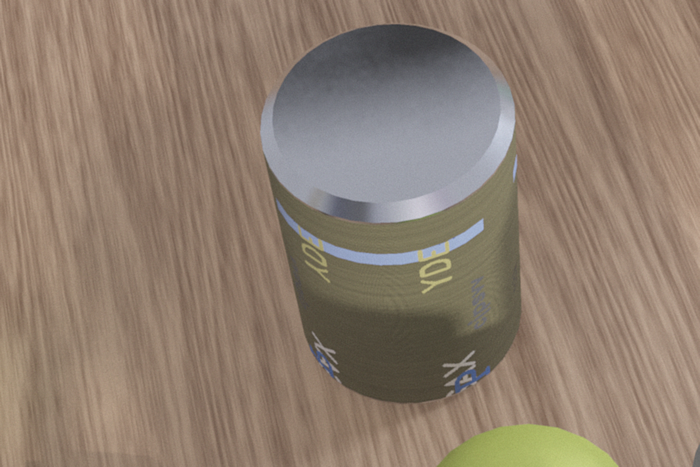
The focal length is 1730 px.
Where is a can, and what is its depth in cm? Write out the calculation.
Location: (398, 208)
Opposite edges: (278, 218), (517, 209)
Size in pixels = sqrt((517 - 278)^2 + (218 - 209)^2) = 239 px
Real size ≈ 7.2 cm
Depth = focal length * real size / size in pixels = 1730 * 7.2 / 239 = 52.1 cm
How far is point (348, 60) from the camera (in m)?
0.51
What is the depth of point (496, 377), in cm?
57.1
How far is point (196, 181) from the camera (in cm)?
63.0
